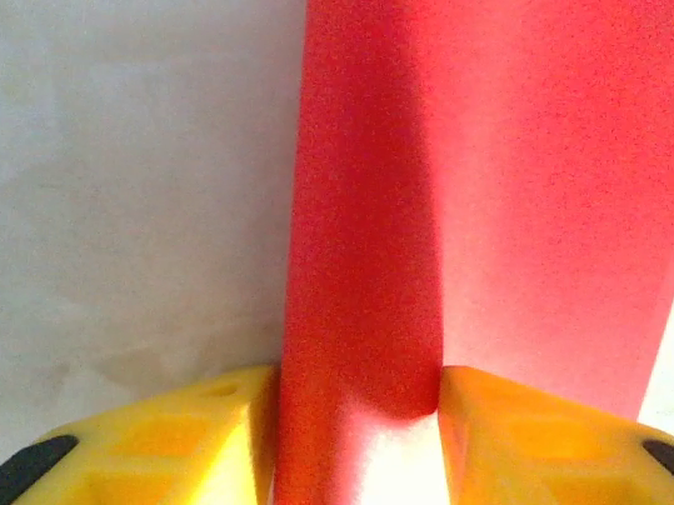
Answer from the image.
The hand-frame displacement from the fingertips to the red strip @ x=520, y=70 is 28 mm to the right, 56 mm up and 17 mm forward.
